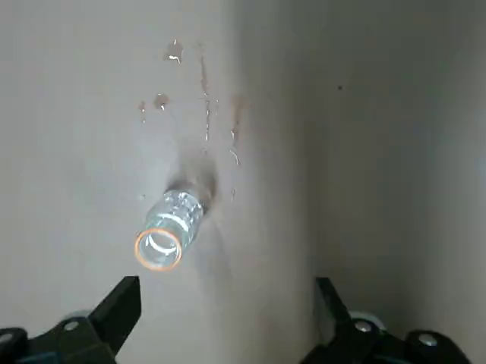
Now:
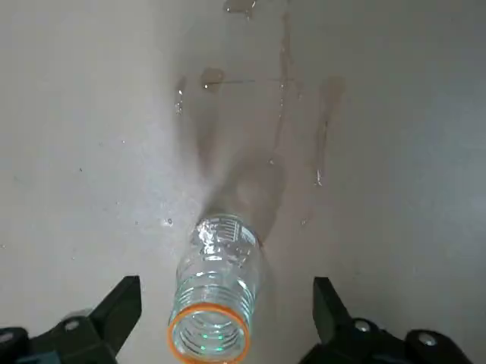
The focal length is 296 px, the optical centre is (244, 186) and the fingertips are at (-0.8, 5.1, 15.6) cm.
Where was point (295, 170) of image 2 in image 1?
[222, 155]
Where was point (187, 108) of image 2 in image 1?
[148, 120]
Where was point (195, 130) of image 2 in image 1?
[154, 134]
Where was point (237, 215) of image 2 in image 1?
[188, 190]
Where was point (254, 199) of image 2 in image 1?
[198, 178]
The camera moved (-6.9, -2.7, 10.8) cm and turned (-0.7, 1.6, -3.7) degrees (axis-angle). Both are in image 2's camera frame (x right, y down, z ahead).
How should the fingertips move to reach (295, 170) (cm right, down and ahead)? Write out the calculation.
In image 1: (222, 155)
Lens distortion: small
With the camera's turn undone = (222, 155) rotated by (0.7, -1.6, 3.7) degrees = (216, 150)
Disparity in x = 216 - 295 = -79 px
Pixels from centre = 216 - 244 = -28 px
Depth = (focal length · move right - pixels from centre · move ahead) / disparity = (296 · (-6.9) - (-28) · 10.8) / (-79) = (-2042.4 - (-302.4)) / (-79) = -1740 / (-79) = 22.0 cm
Right of the camera = (x - centre x) · depth / focal length = (295 - 244) · 22.0 / 296 = 3.8 cm
Down from the camera = (y - centre y) · depth / focal length = (170 - 186) · 22.0 / 296 = -1.2 cm
From the fingertips = (right, down, depth) - fingertips = (3.8, -1.2, 22.0) - (-0.8, 5.1, 15.6) = (4.6, -6.3, 6.4) cm
Between the fingers? no
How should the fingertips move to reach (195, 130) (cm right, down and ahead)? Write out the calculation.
In image 1: (154, 134)
Lens distortion: small
With the camera's turn undone = (154, 134) rotated by (0.7, -1.6, 3.7) degrees = (148, 124)
Disparity in x = 148 - 195 = -47 px
Pixels from centre = 148 - 244 = -96 px
Depth = (focal length · move right - pixels from centre · move ahead) / disparity = (296 · (-6.9) - (-96) · 10.8) / (-47) = (-2042.4 - (-1036.8)) / (-47) = -1005.6 / (-47) = 21.4 cm
Right of the camera = (x - centre x) · depth / focal length = (195 - 244) · 21.4 / 296 = -3.5 cm
Down from the camera = (y - centre y) · depth / focal length = (130 - 186) · 21.4 / 296 = -4.0 cm
From the fingertips = (right, down, depth) - fingertips = (-3.5, -4.0, 21.4) - (-0.8, 5.1, 15.6) = (-2.7, -9.1, 5.8) cm
Between the fingers? no
